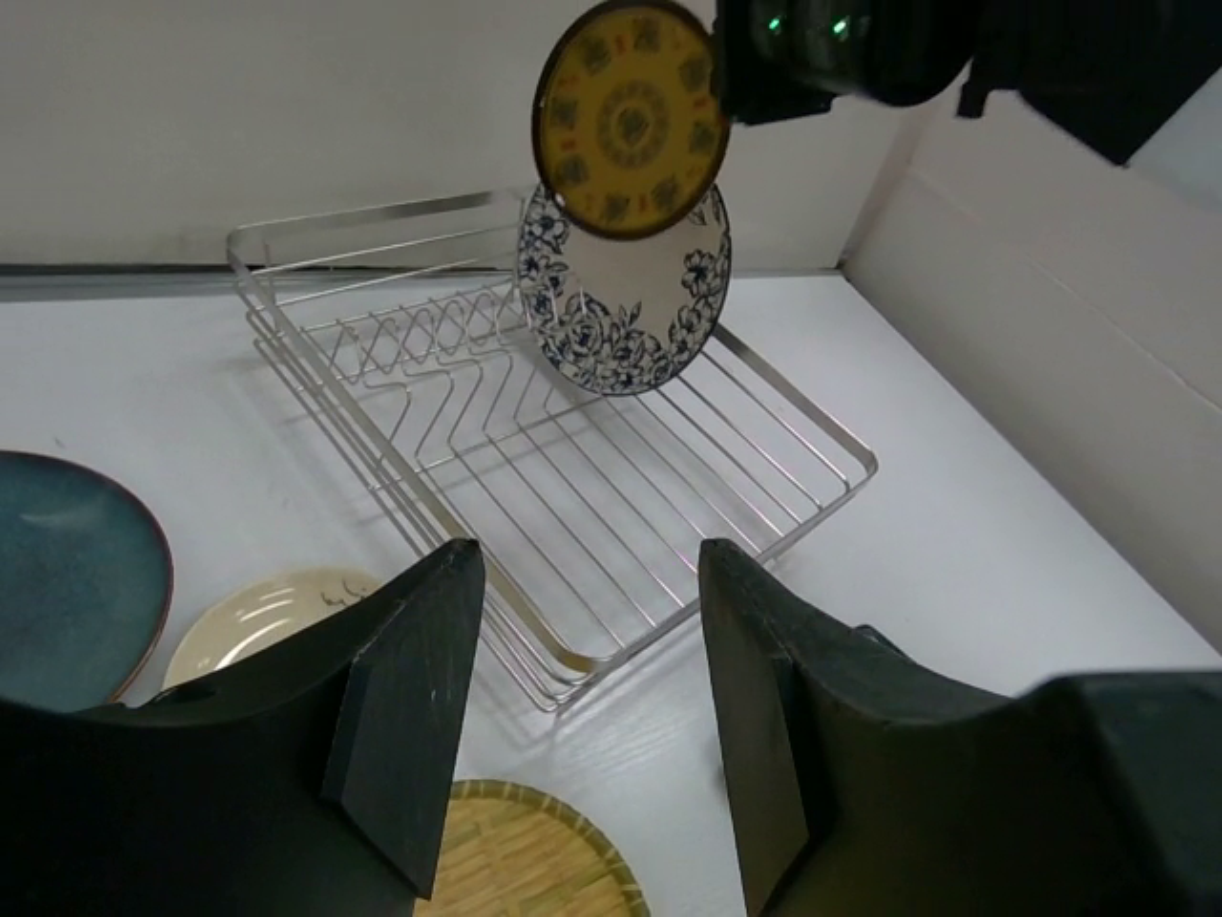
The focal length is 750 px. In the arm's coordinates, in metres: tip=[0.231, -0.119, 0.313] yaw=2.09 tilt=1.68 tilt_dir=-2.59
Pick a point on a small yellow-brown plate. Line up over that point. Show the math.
Small yellow-brown plate: at (631, 132)
Spot straight below the gripper: below the picture
Gap right in the picture ≈ 0.035 m
Gap up in the picture ≈ 0.411 m
Picture right, in the arm's axes = (cos(yaw), sin(yaw)) = (cos(2.09), sin(2.09)) = (-0.496, 0.868)
Picture up, in the arm's axes = (-sin(yaw), cos(yaw)) = (-0.868, -0.496)
Move = gap right × picture right + gap up × picture up = 0.035 × (-0.496, 0.868) + 0.411 × (-0.868, -0.496) = (-0.374, -0.173) m
New position = tip + move = (0.231, -0.119) + (-0.374, -0.173) = (-0.143, -0.292) m
Length of the move = √((-0.374)² + (-0.173)²) = 0.412 m
Lined up before moving (within 0.02 m)? 0.412 ≥ 0.02, so no
